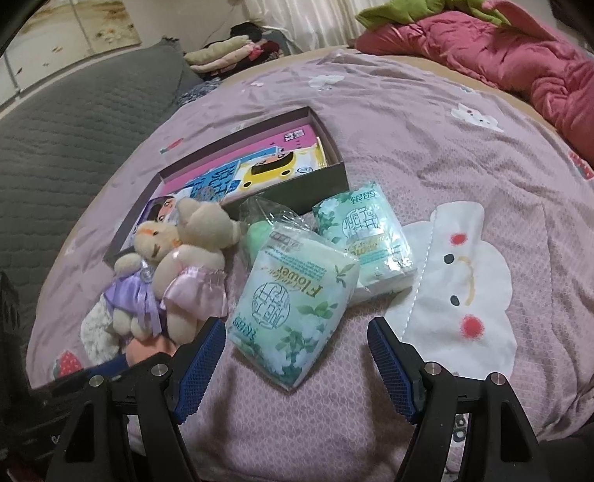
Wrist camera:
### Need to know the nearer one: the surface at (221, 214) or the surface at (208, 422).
the surface at (208, 422)

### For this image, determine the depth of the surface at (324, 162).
about 0.235 metres

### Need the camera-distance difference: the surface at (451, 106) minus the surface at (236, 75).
about -1.053 metres

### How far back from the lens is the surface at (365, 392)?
about 0.106 metres

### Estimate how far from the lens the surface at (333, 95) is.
about 0.403 metres

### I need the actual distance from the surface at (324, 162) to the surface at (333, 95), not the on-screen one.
about 0.268 metres

